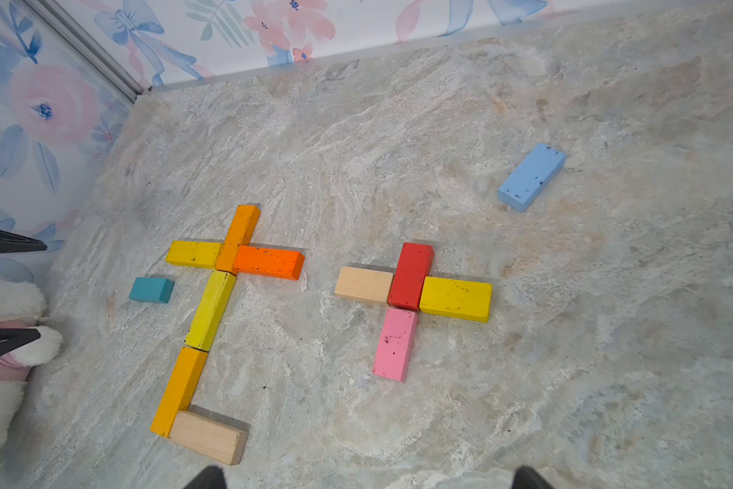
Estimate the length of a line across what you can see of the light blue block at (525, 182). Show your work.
True span ≈ 6.7 cm
Edges: (507, 204), (554, 148)
Span in pixels = √((554 − 507)² + (204 − 148)²) = 73 px
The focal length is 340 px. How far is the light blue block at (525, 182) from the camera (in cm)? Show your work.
Distance = focal length × true span / span in pixels = 340 × 6.7 / 73 = 31.2 cm
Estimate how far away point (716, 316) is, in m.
0.25
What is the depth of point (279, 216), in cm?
43.3
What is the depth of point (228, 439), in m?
0.33
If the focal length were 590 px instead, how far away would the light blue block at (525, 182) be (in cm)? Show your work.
Distance = focal length × true span / span in pixels = 590 × 6.7 / 73 = 54.2 cm
